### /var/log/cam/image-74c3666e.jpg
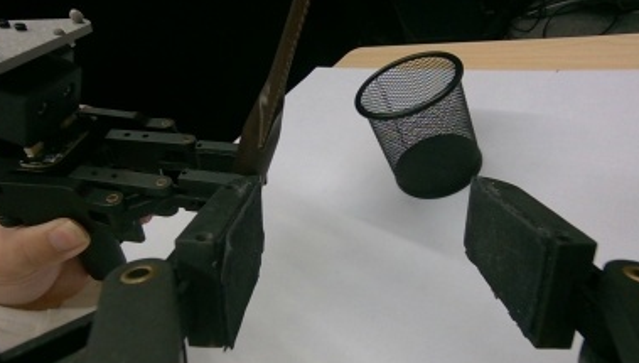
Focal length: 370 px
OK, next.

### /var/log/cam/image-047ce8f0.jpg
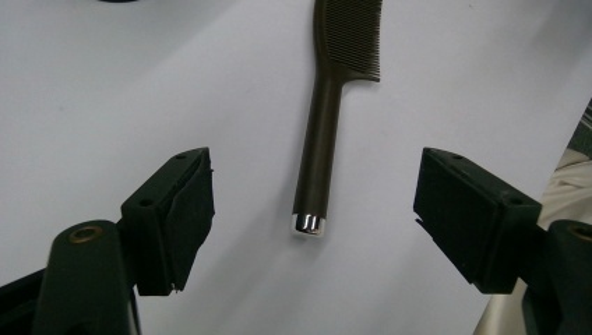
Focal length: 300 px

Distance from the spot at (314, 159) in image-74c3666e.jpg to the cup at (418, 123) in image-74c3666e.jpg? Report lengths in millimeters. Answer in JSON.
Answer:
{"answer_mm": 202}
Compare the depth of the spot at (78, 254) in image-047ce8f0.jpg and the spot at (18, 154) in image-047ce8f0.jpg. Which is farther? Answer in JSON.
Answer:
{"answer": "spot at (18, 154) in image-047ce8f0.jpg"}
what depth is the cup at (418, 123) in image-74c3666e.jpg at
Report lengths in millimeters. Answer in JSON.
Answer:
{"answer_mm": 273}
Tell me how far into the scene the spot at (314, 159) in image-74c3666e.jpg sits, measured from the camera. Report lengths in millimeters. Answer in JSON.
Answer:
{"answer_mm": 457}
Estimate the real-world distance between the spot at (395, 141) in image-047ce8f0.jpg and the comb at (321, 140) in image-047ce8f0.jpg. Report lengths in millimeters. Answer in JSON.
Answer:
{"answer_mm": 59}
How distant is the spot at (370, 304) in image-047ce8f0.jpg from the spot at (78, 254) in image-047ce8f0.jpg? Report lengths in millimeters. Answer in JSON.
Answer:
{"answer_mm": 153}
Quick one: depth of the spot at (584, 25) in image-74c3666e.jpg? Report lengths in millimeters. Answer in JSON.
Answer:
{"answer_mm": 1412}
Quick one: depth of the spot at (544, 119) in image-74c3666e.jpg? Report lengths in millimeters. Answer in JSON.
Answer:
{"answer_mm": 329}
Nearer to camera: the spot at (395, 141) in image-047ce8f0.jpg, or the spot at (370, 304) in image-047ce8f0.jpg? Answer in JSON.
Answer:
{"answer": "spot at (370, 304) in image-047ce8f0.jpg"}
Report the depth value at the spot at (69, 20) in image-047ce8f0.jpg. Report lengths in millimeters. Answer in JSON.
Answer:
{"answer_mm": 195}
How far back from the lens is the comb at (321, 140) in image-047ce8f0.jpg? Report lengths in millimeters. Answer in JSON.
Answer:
{"answer_mm": 177}
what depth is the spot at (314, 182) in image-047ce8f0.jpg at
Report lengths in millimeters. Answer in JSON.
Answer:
{"answer_mm": 167}
